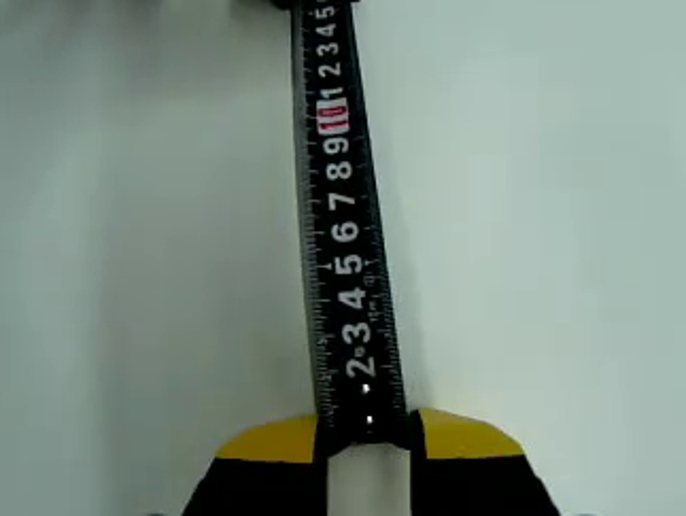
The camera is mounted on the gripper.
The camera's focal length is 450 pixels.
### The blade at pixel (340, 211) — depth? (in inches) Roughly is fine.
Approximately 5in.

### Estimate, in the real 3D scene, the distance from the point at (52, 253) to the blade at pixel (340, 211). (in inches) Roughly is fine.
About 5in, straight-line.

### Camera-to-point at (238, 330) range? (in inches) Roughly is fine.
The depth is 5in.

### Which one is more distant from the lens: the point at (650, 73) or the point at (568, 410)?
The point at (650, 73), by depth.

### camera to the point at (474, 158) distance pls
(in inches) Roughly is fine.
6in from the camera.

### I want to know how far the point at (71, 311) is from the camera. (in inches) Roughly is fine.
About 6in from the camera.

